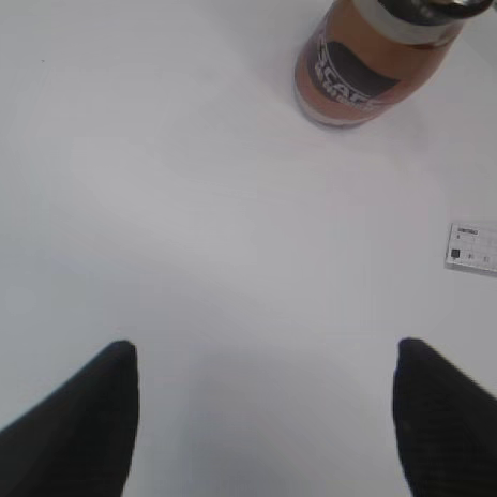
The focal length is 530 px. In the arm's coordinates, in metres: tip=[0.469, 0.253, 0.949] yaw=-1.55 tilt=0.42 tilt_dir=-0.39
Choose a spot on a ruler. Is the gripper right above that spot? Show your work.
Ruler: pixel (477, 249)
Spot straight below the gripper: (205, 300)
Offset right in the picture ≈ 0.169 m
Offset up in the picture ≈ 0.030 m
Picture right, in the arm's axes = (cos(yaw), sin(yaw)) = (cos(-1.55), sin(-1.55)) = (0.021, -1.000)
Picture up, in the arm's axes = (-sin(yaw), cos(yaw)) = (1.000, 0.021)
Move = offset right * picture right + offset up * picture up = 0.169 * (0.021, -1.000) + 0.030 * (1.000, 0.021) = (0.034, -0.168) m
Goal = tip + move = (0.469, 0.253) + (0.034, -0.168) = (0.503, 0.085) m
Length of the move = sqrt(0.034^2 + (-0.168)^2) = 0.171 m
Lined up (within 0.02 m)? 0.171 >= 0.02, so no
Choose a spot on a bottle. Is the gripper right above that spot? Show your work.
Bottle: pixel (372, 50)
Spot straight below the gripper: (205, 300)
Offset right in the picture ≈ 0.060 m
Offset up in the picture ≈ 0.112 m
Picture right, in the arm's axes = (cos(yaw), sin(yaw)) = (cos(-1.55), sin(-1.55)) = (0.021, -1.000)
Picture up, in the arm's axes = (-sin(yaw), cos(yaw)) = (1.000, 0.021)
Move = offset right * picture right + offset up * picture up = 0.060 * (0.021, -1.000) + 0.112 * (1.000, 0.021) = (0.113, -0.058) m
Goal = tip + move = (0.469, 0.253) + (0.113, -0.058) = (0.582, 0.195) m
Length of the move = sqrt(0.113^2 + (-0.058)^2) = 0.127 m
Lined up (within 0.02 m)? 0.127 >= 0.02, so no
